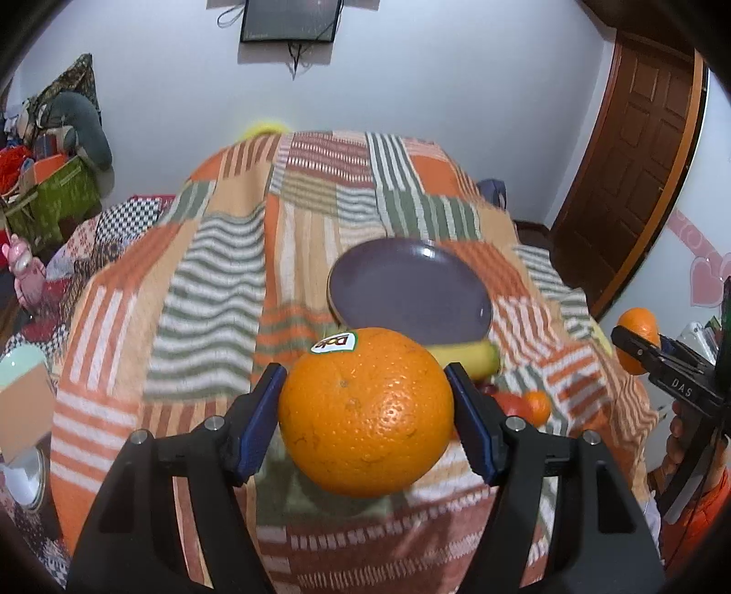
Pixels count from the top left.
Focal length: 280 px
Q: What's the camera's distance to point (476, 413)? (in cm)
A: About 7.9 cm from the camera.
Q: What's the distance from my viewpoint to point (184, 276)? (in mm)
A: Roughly 268 mm from the viewpoint.
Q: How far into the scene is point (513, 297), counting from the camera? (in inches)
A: 13.7 in from the camera.
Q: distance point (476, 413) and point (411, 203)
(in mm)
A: 474 mm
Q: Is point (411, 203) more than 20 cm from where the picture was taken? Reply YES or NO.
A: YES
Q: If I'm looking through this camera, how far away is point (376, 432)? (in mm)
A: Maybe 76 mm.
